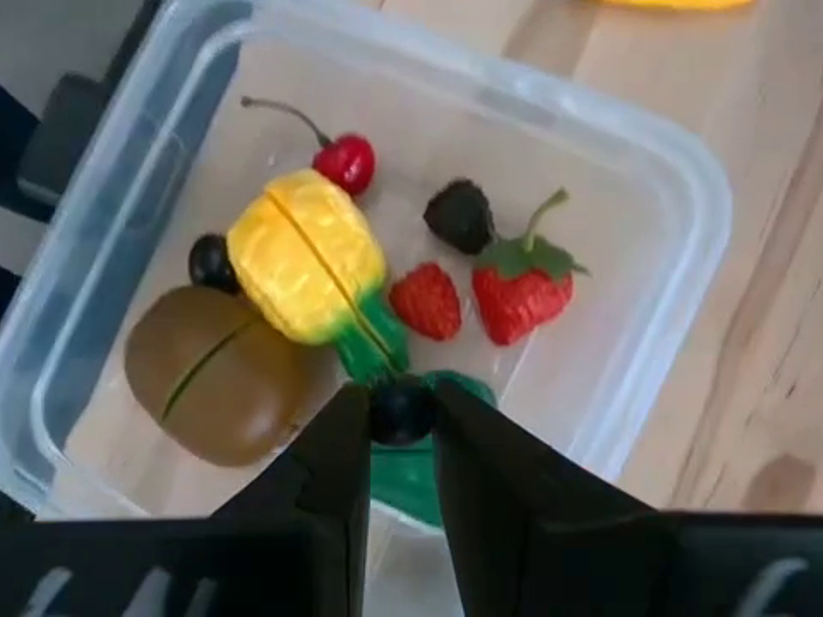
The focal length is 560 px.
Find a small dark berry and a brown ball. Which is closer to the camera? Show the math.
Small dark berry: at (402, 396), depth ≈ 10.2 cm
Brown ball: at (215, 369), depth ≈ 17.5 cm
Compare the depths: 10.2 < 17.5
Closer to the camera: small dark berry
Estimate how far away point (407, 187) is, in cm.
21.9
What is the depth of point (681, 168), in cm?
13.5
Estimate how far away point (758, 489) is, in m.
0.186
